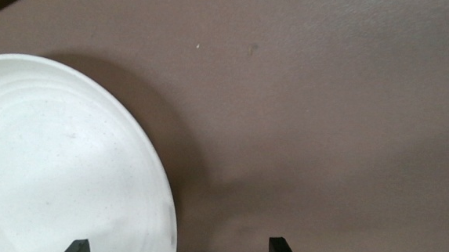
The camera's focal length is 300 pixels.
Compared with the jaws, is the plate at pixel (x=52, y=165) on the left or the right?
left
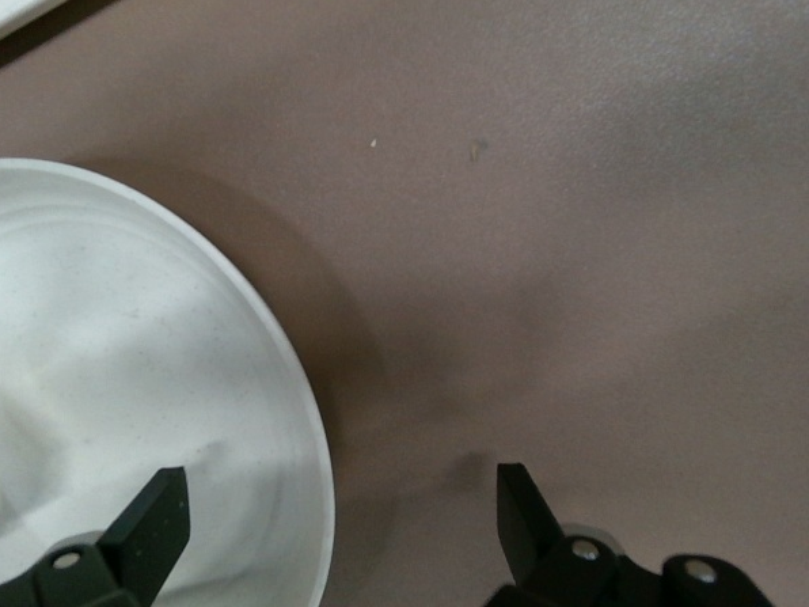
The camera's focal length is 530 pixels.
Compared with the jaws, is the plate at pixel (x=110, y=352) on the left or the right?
left
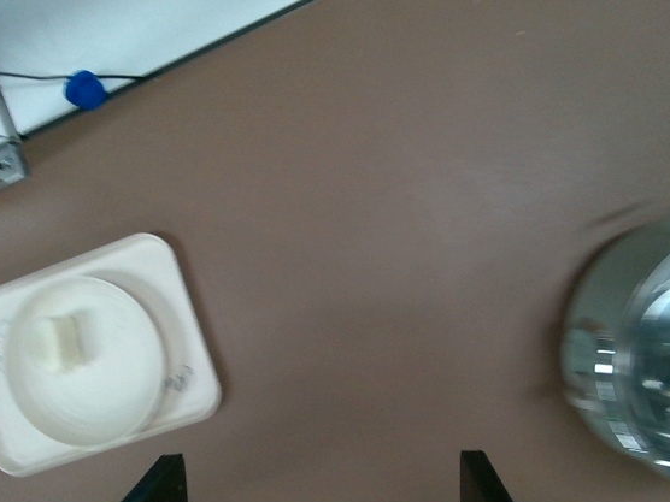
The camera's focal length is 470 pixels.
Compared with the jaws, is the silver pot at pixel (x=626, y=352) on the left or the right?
right
